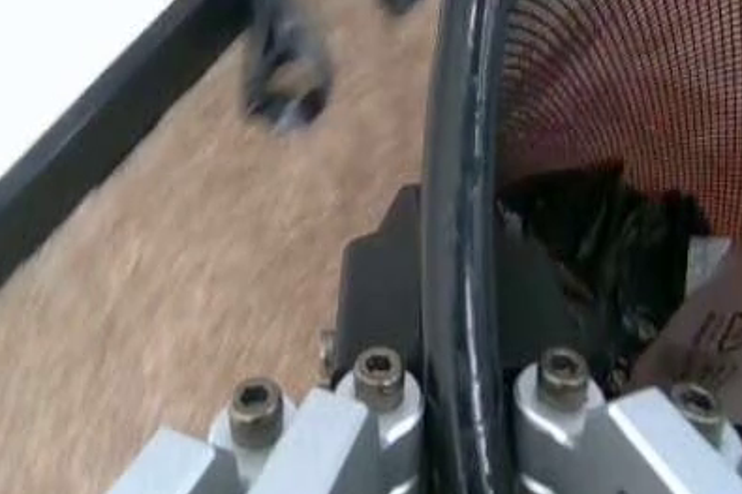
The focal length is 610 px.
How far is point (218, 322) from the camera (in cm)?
33.3
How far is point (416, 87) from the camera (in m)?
0.38
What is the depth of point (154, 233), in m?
0.34
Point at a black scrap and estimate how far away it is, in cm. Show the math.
Position in the image: (280, 42)
Edge pixels: (248, 43), (322, 43)
Size in the image = 322 - 248 = 74 px
Real size ≈ 4.4 cm
Distance from the camera = focal length · real size / size in the image = 610 · 4.4 / 74 = 36.3 cm
